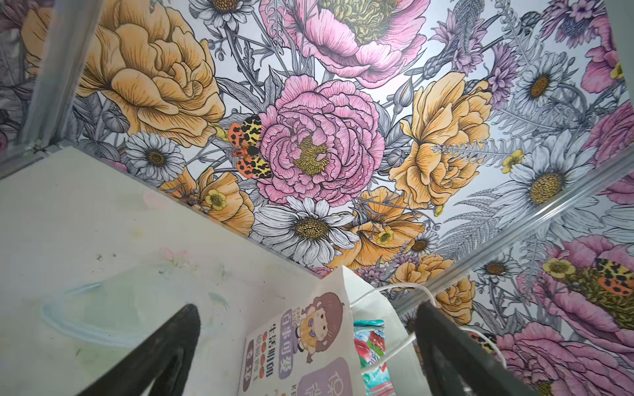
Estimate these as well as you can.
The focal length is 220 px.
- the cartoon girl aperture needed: 8.9 cm.
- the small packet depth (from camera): 34.0 cm.
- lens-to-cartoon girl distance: 32.6 cm.
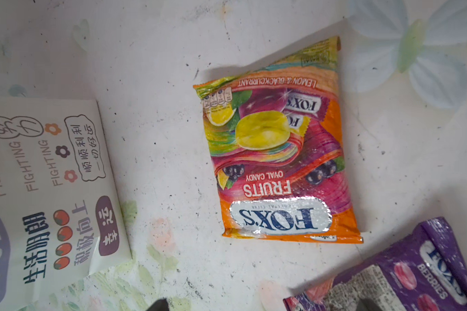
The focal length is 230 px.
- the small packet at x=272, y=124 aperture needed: 11.8 cm.
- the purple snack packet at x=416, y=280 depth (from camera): 16.3 cm.
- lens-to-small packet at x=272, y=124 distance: 18.5 cm.
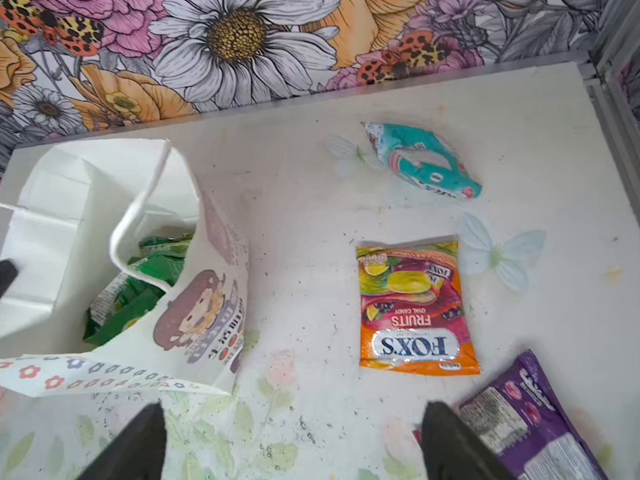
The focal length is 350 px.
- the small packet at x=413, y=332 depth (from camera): 42.0 cm.
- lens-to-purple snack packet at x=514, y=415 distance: 36.1 cm.
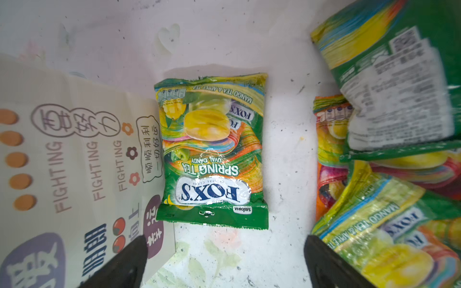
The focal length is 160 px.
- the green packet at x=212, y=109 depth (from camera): 17.1 cm.
